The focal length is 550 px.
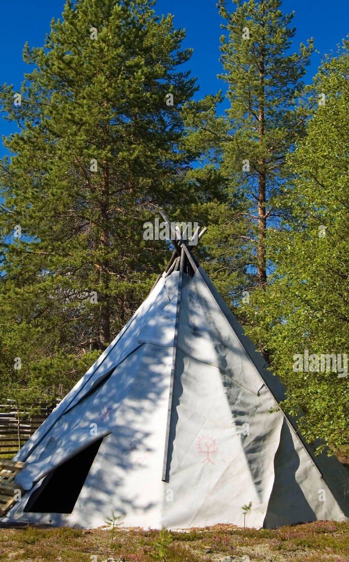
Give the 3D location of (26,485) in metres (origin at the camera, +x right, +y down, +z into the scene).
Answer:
(-2.75, 3.80, 10.37)

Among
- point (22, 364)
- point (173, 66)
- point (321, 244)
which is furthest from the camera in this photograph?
point (173, 66)

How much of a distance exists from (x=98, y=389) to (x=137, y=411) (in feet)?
4.78

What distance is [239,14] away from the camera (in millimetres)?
22071

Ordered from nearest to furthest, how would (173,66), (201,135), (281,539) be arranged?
(281,539), (201,135), (173,66)

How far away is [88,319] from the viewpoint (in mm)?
19247

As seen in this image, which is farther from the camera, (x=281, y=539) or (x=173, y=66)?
(x=173, y=66)

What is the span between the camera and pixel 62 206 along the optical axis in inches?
737

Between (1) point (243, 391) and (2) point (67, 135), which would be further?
(2) point (67, 135)

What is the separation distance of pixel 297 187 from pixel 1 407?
1453 cm

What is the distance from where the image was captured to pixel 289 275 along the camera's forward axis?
1086 centimetres

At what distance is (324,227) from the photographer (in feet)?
35.6

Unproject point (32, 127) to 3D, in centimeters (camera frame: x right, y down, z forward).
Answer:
(-541, -586, 2068)

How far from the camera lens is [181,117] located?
80.5ft

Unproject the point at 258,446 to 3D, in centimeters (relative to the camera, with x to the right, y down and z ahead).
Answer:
(153, 300, 1012)

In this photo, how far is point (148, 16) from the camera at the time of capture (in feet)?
87.6

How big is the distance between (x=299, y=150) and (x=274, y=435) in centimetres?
584

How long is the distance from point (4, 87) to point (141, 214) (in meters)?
11.1

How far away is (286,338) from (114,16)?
46.7 feet

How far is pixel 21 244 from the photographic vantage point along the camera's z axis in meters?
19.0

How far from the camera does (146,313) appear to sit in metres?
12.5

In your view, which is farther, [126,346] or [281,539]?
[126,346]

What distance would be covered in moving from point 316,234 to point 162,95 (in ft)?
42.2
